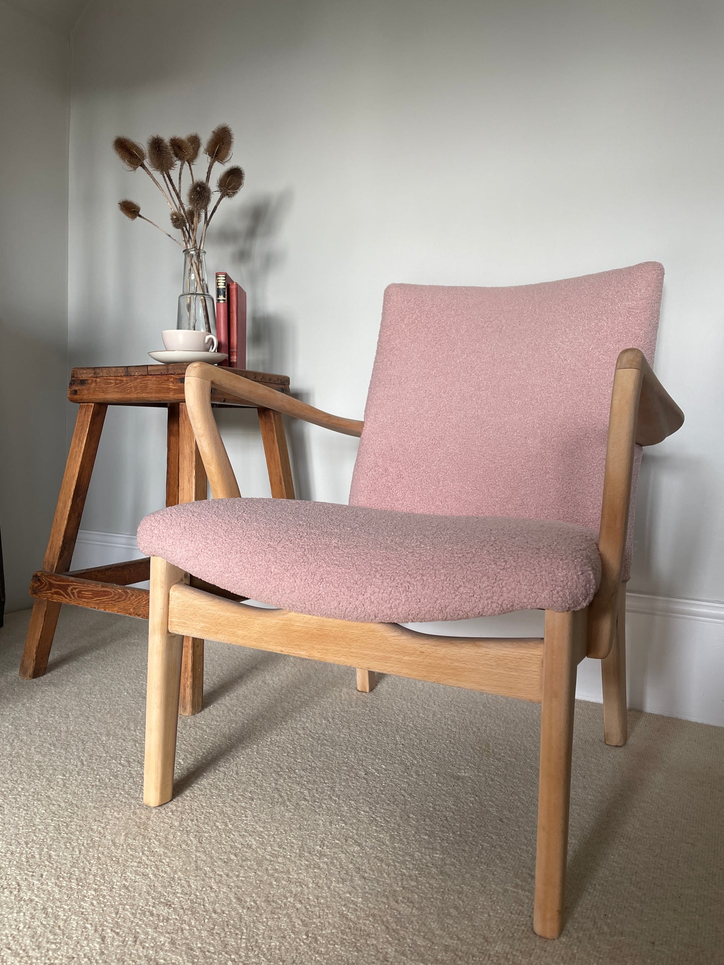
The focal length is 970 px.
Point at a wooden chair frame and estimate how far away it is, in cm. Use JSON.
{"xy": [409, 647], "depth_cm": 116.5}
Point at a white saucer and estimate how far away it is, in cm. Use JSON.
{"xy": [188, 357], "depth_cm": 178.2}
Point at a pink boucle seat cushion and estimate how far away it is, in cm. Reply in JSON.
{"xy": [378, 557], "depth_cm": 112.1}
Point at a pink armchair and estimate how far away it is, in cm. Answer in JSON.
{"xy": [442, 518], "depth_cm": 132.1}
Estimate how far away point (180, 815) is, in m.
1.333
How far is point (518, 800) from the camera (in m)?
1.410
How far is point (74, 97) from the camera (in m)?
2.452
